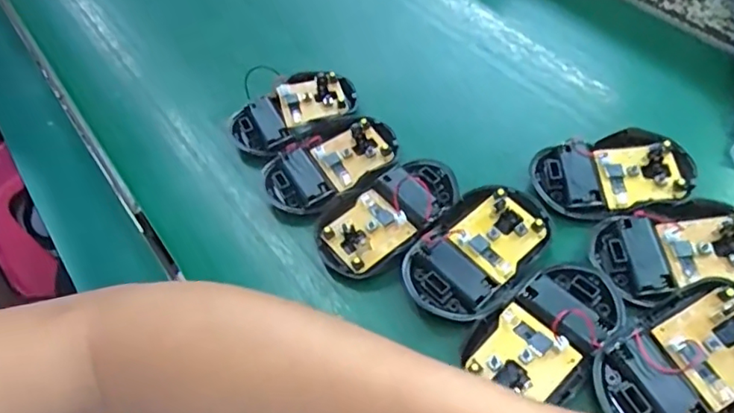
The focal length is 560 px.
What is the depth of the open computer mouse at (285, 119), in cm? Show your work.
Edge pixels: (232, 140), (347, 78)
Physical size ≈ 9.5 cm
Size in pixels = √((347 - 232)² + (140 - 78)²) = 131 px
Depth = focal length · physical size / size in pixels = 560 · 9.5 / 131 = 40.6 cm
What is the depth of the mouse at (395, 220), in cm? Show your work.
Edge pixels: (328, 269), (442, 162)
Physical size ≈ 9.7 cm
Size in pixels = √((442 - 328)² + (269 - 162)²) = 156 px
Depth = focal length · physical size / size in pixels = 560 · 9.7 / 156 = 34.8 cm
